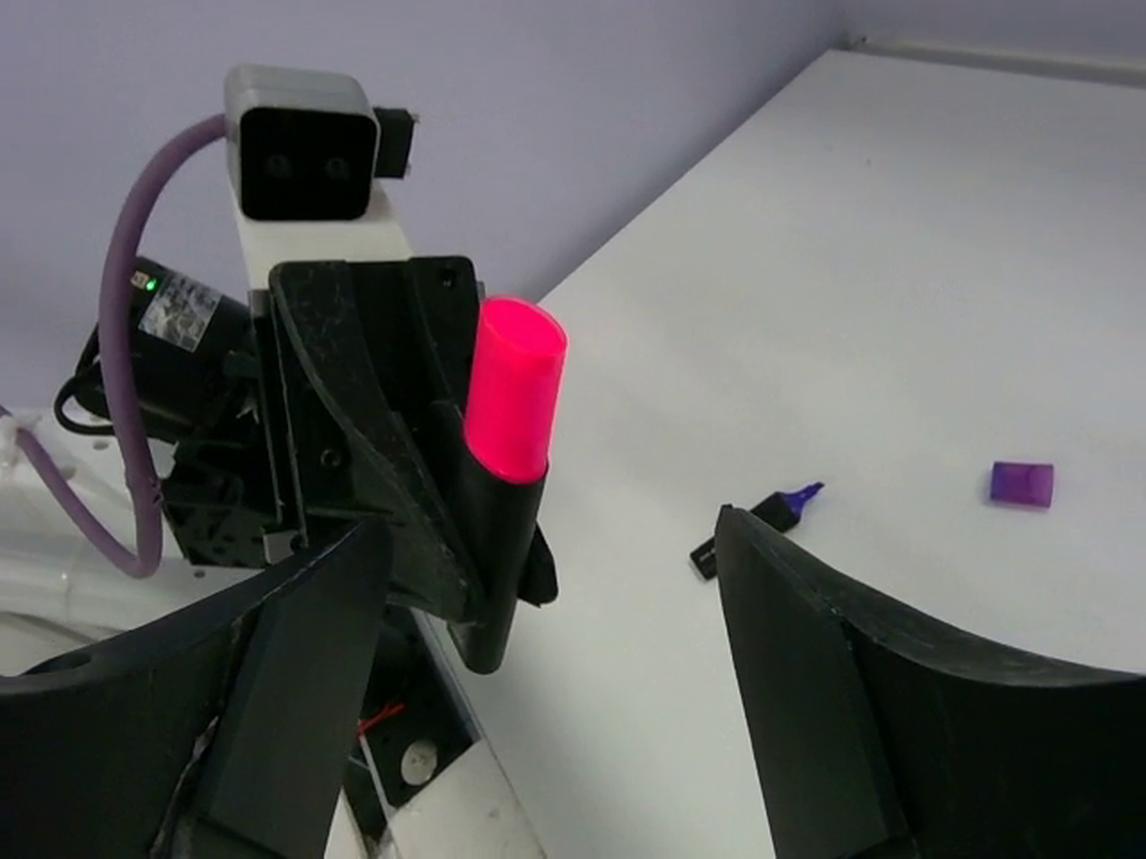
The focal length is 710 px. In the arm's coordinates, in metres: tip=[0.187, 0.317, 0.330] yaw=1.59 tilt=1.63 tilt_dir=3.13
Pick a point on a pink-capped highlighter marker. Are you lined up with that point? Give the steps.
Pink-capped highlighter marker: at (520, 349)
Where the gripper would land if lowered vertically: (847, 853)
Error right in the picture ≈ 0.009 m (as if seen from straight overhead; perspective puts the point's pixel left of the landing spot)
Error up in the picture ≈ 0.018 m
Picture right, in the arm's axes = (cos(yaw), sin(yaw)) = (cos(1.59), sin(1.59)) = (-0.019, 1.000)
Picture up, in the arm's axes = (-sin(yaw), cos(yaw)) = (-1.000, -0.019)
Move = error right · picture right + error up · picture up = 0.009 · (-0.019, 1.000) + 0.018 · (-1.000, -0.019) = (-0.018, 0.009) m
Target = tip + move = (0.187, 0.317) + (-0.018, 0.009) = (0.169, 0.326) m
Length of the move = √((-0.018)² + 0.009²) = 0.02012 m
Lined up (within 0.02 m)? 0.02012 ≥ 0.02, so no
